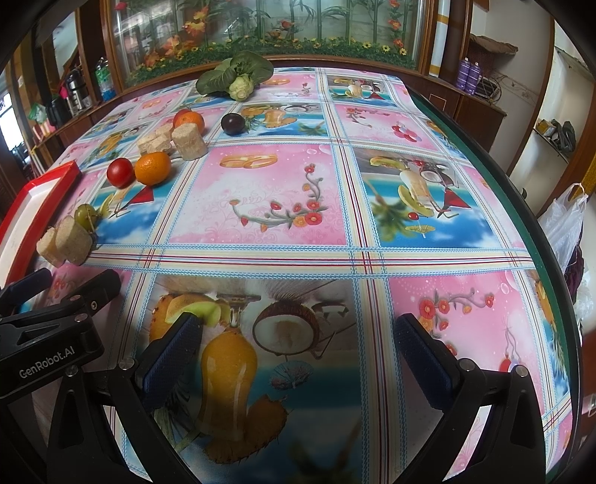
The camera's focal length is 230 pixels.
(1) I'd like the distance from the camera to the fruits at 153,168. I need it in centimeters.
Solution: Approximately 16.1cm
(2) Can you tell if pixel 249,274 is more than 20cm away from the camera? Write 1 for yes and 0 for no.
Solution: 0
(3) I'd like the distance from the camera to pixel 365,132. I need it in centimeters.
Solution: Approximately 24.5cm
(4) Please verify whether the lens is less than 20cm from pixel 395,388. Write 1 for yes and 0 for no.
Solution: 1
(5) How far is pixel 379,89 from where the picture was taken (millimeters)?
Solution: Approximately 362mm
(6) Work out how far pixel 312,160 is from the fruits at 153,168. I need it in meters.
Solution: Approximately 0.142m
